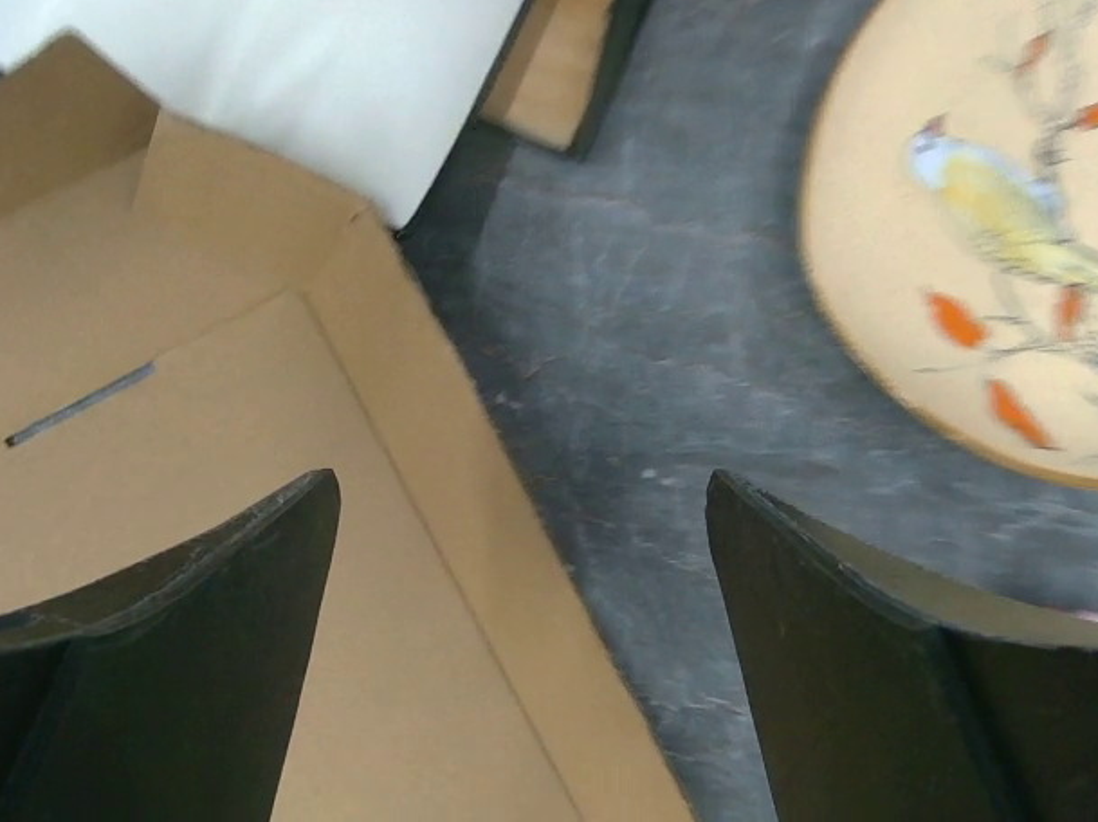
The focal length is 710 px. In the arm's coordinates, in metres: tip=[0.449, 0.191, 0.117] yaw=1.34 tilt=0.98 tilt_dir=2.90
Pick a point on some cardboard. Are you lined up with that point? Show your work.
Cardboard: pixel (146, 249)
Going straight down, the gripper lands at: (519, 482)
Error right in the image ~ -0.138 m
Error up in the image ~ 0.087 m
Image right, in the arm's axes = (cos(yaw), sin(yaw)) = (cos(1.34), sin(1.34)) = (0.229, 0.973)
Image up, in the arm's axes = (-sin(yaw), cos(yaw)) = (-0.973, 0.229)
Move = error right * image right + error up * image up = -0.138 * (0.229, 0.973) + 0.087 * (-0.973, 0.229) = (-0.116, -0.114) m
Target = tip + move = (0.449, 0.191) + (-0.116, -0.114) = (0.333, 0.077) m
Distance to move = sqrt((-0.116)**2 + (-0.114)**2) = 0.163 m
Lined up (within 0.02 m)? 0.163 >= 0.02, so no
